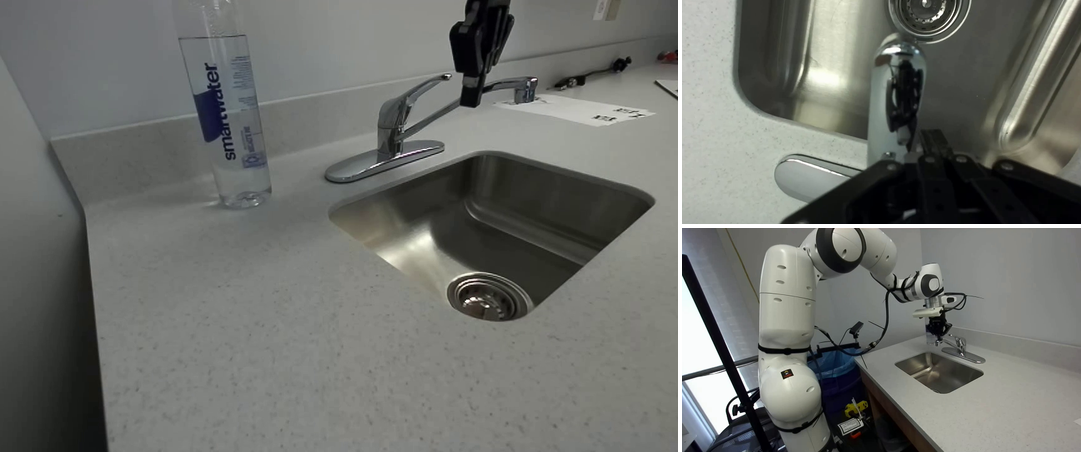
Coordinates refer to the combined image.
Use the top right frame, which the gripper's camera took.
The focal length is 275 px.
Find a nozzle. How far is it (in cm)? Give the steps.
Location: (881, 97)
Edge pixels: (870, 98), (920, 103)
Size in the image = sqrt((920 - 870)**2 + (103 - 98)**2) = 50 px
Physical size ~ 2.6 cm
Depth = focal length * physical size / size in the image = 275 * 2.6 / 50 = 14.3 cm
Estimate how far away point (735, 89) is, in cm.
29.7
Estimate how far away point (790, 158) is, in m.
0.32
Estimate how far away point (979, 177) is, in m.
0.11
